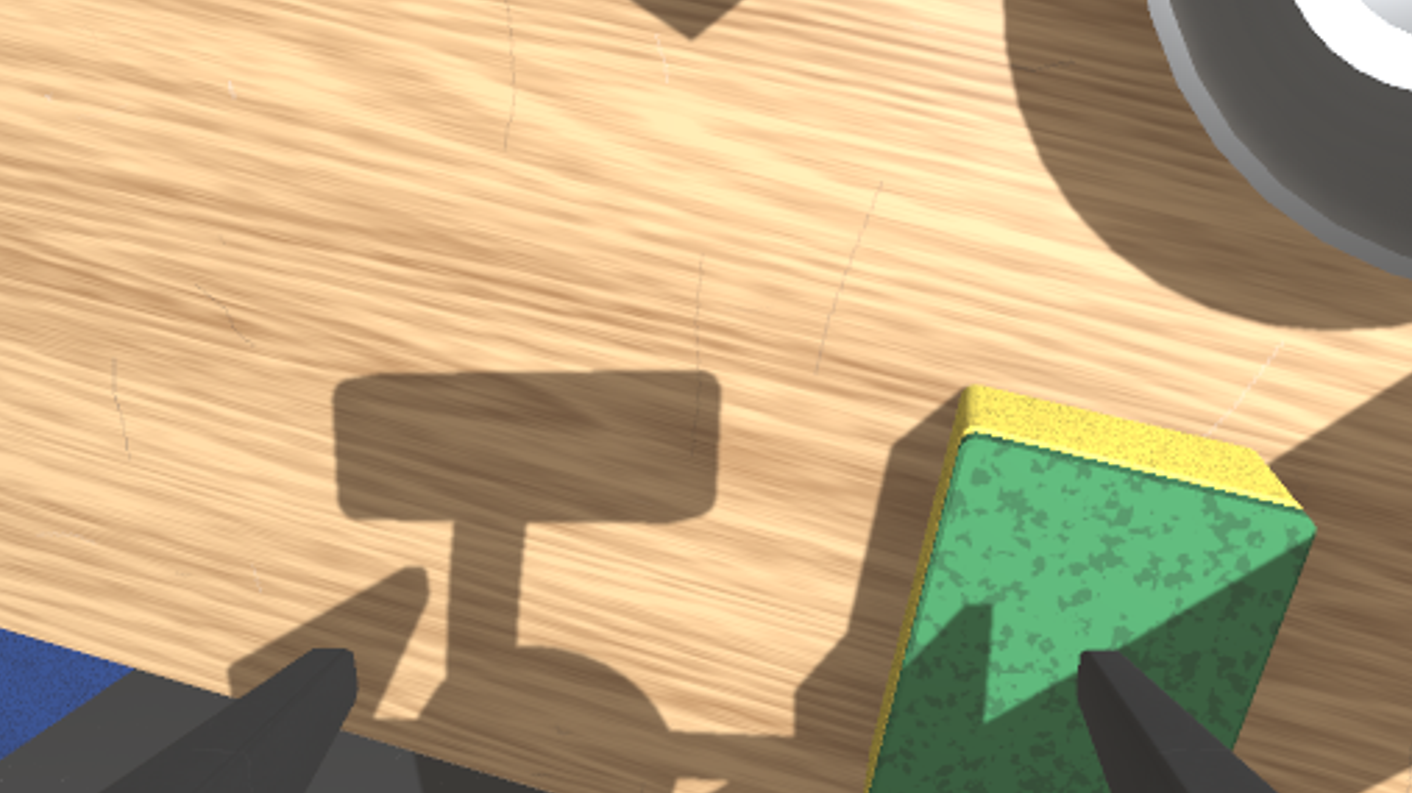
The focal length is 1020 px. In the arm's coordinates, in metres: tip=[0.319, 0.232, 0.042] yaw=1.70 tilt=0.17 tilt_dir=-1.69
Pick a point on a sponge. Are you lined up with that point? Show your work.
Sponge: at (1012, 630)
Going straight down, the gripper lands at: (811, 461)
Offset right in the image ~ 0.042 m
Offset up in the image ~ -0.017 m
Image right, in the arm's axes = (cos(yaw), sin(yaw)) = (cos(1.70), sin(1.70)) = (-0.129, 0.992)
Image up, in the arm's axes = (-sin(yaw), cos(yaw)) = (-0.992, -0.129)
Move = offset right * image right + offset up * image up = 0.042 * (-0.129, 0.992) + (-0.017) * (-0.992, -0.129) = (0.011, 0.044) m
Goal = tip + move = (0.319, 0.232) + (0.011, 0.044) = (0.330, 0.276) m
Distance to move = sqrt(0.011**2 + 0.044**2) = 0.045 m
Lined up (within 0.02 m)? 0.045 >= 0.02, so no
